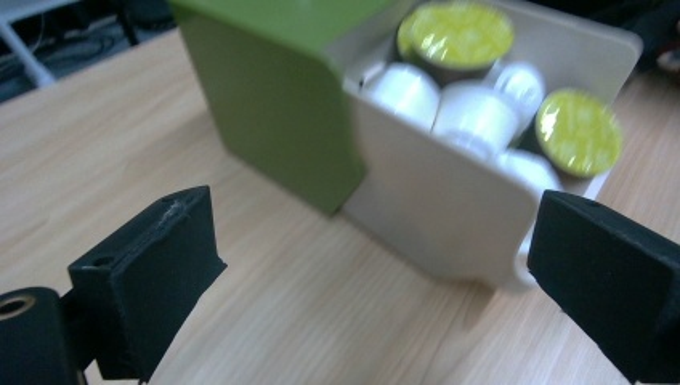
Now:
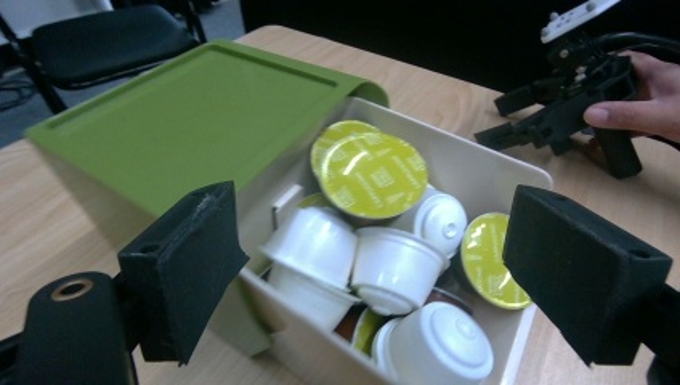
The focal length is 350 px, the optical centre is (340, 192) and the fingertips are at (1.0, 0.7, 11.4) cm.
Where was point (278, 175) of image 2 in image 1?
[368, 47]
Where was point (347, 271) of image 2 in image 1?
[430, 121]
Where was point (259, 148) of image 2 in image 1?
[359, 6]
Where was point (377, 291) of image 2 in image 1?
[458, 136]
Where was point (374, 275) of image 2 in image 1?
[456, 121]
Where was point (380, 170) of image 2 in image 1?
[469, 31]
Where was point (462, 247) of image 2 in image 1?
[538, 115]
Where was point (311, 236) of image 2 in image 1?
[401, 87]
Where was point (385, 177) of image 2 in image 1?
[473, 36]
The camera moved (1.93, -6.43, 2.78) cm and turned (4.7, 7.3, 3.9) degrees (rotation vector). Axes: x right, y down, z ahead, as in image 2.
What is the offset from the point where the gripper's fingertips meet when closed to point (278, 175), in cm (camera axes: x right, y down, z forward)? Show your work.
In image 1: (368, 47)
Lens distortion: small
Corrected for the turn = (368, 47) rotated by (-4.7, -7.3, -3.9) degrees = (315, 80)
Disparity in y = 80 - 175 = -95 px
Pixels from centre = 80 - 192 = -112 px
Depth = (focal length × move down - pixels from centre × move ahead) / disparity = (350 × (-6.43) - (-112) × 2.78) / (-95) = (-2250.5 - (-311.36)) / (-95) = -1939.14 / (-95) = 20.4 cm
Right of the camera = (x - centre x) × depth / focal length = (278 - 340) × 20.4 / 350 = -3.6 cm
Down from the camera = (y - centre y) × depth / focal length = (175 - 192) × 20.4 / 350 = -1.0 cm
Offset = (right, down, depth) - fingertips = (-3.6, -1.0, 20.4) - (1.0, 0.7, 11.4) = (-4.6, -1.7, 9.0) cm
Is that point where the fingertips would close? no
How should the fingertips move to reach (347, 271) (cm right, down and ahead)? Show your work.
In image 1: (430, 121)
Lens distortion: small
Corrected for the turn = (430, 121) rotated by (-4.7, -7.3, -3.9) degrees = (379, 148)
Disparity in y = 148 - 271 = -123 px
Pixels from centre = 148 - 192 = -44 px
Depth = (focal length × move down - pixels from centre × move ahead) / disparity = (350 × (-6.43) - (-44) × 2.78) / (-123) = (-2250.5 - (-122.32)) / (-123) = -2128.18 / (-123) = 17.3 cm
Right of the camera = (x - centre x) × depth / focal length = (347 - 340) × 17.3 / 350 = 0.3 cm
Down from the camera = (y - centre y) × depth / focal length = (271 - 192) × 17.3 / 350 = 3.9 cm
Offset = (right, down, depth) - fingertips = (0.3, 3.9, 17.3) - (1.0, 0.7, 11.4) = (-0.7, 3.2, 5.9) cm
Is that point where the fingertips would close? no
